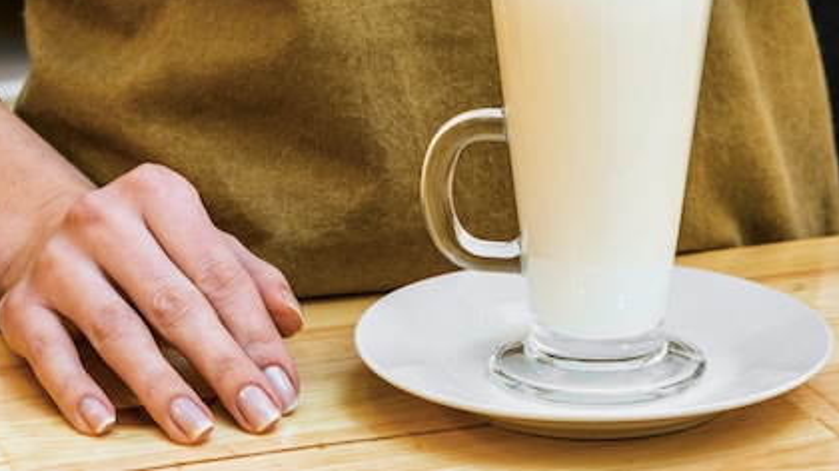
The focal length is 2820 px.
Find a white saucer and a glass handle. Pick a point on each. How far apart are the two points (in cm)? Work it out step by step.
White saucer: pixel (494, 312), depth ≈ 96.5 cm
Glass handle: pixel (444, 194), depth ≈ 91.6 cm
Offset in the image plane ≈ 4.5 cm
Depth offset = 96.5 − 91.6 = 4.9 cm
Distance = √(offset in the image plane² + depth offset²) = √(4.5² + 4.9²) = 6.7 cm
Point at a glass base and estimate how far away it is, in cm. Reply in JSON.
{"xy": [596, 372], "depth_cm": 91.1}
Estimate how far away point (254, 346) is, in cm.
92.1
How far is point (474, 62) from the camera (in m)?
1.062
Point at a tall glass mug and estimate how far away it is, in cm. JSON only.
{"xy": [590, 134], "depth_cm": 88.3}
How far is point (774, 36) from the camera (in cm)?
114.4
